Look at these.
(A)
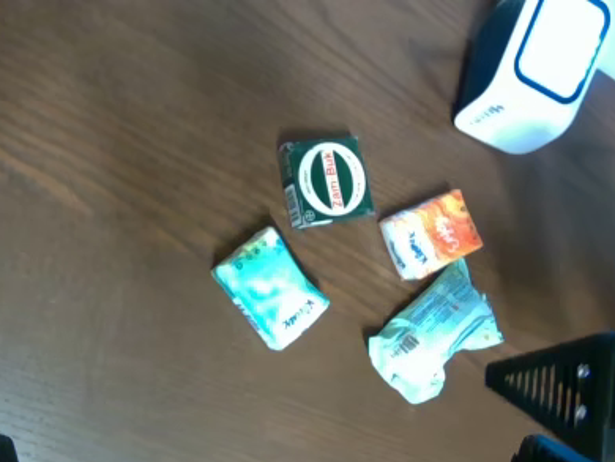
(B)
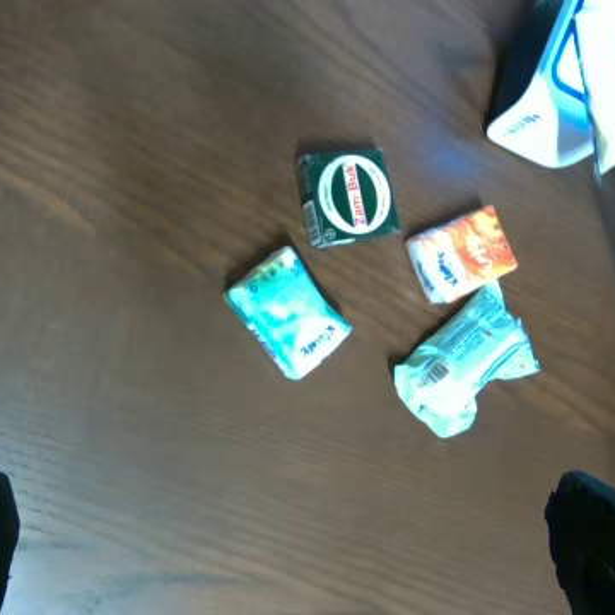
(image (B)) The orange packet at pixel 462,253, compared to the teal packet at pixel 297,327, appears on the right side in the image.
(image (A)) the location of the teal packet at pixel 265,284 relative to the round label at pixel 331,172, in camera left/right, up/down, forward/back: 51mm left, 86mm down and 33mm back
